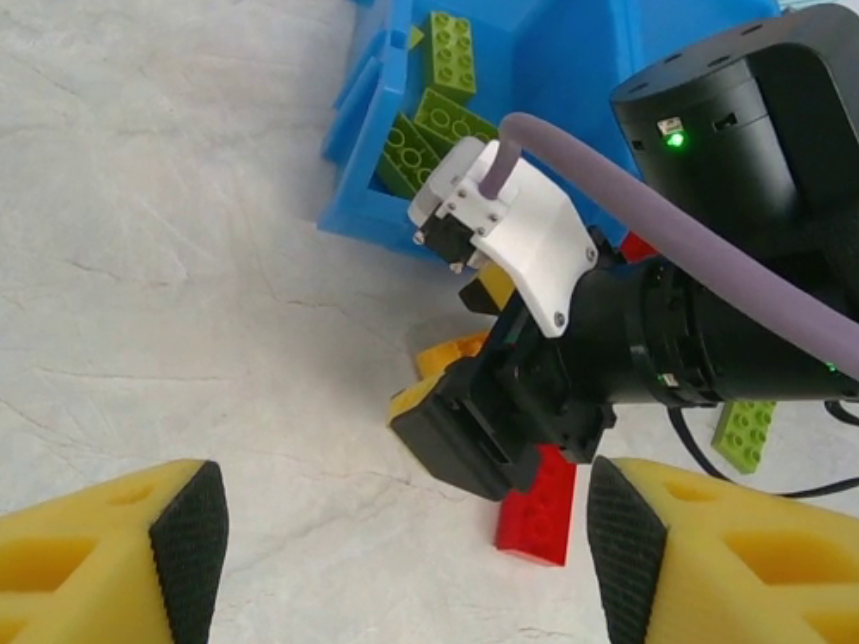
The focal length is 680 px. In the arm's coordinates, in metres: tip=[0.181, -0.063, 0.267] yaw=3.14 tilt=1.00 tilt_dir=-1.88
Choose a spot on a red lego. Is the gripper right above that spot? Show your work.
Red lego: pixel (541, 508)
Where the gripper would land: (161, 556)
Offset right in the image ≈ 0.189 m
Offset up in the image ≈ 0.023 m
Image right, in the arm's axes = (cos(yaw), sin(yaw)) = (cos(3.14), sin(3.14)) = (-1.000, 0.002)
Image up, in the arm's axes = (-sin(yaw), cos(yaw)) = (-0.002, -1.000)
Move = offset right × image right + offset up × image up = 0.189 × (-1.000, 0.002) + 0.023 × (-0.002, -1.000) = (-0.189, -0.023) m
New position = tip + move = (0.181, -0.063) + (-0.189, -0.023) = (-0.008, -0.086) m
Length of the move = √((-0.189)² + (-0.023)²) = 0.190 m
Lined up (within 0.02 m)? 0.190 ≥ 0.02, so no
